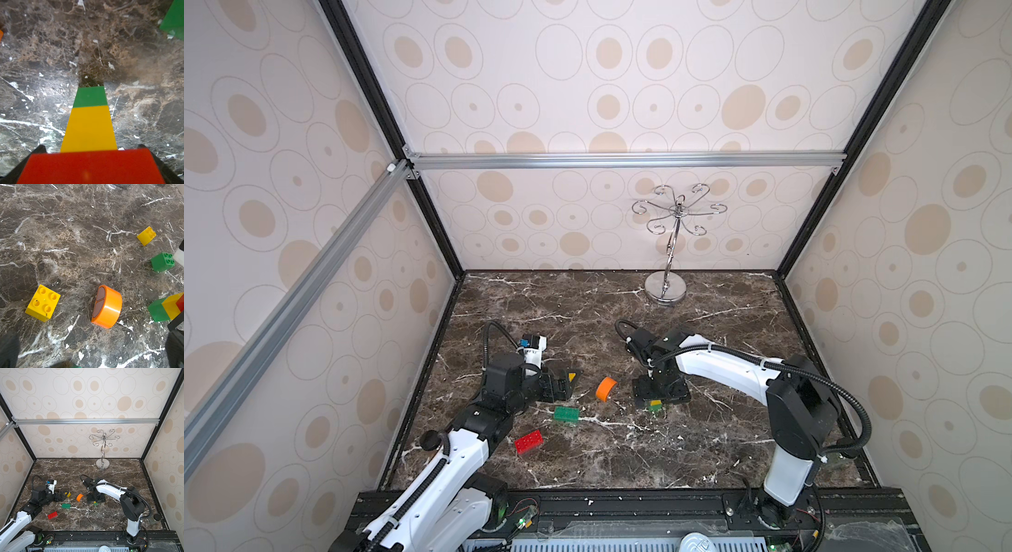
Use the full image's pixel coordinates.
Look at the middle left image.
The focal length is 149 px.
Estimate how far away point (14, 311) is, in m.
0.205
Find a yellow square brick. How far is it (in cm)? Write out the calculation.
Pixel: (43, 303)
Edge pixels: (32, 298), (54, 309)
Apparent span = sqrt((54 - 32)^2 + (309 - 298)^2) = 25 px
Real span ≈ 3.1 cm
Distance = focal length * real span / apparent span = 149 * 3.1 / 25 = 18.5 cm
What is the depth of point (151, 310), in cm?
30.9
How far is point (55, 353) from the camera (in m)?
0.207
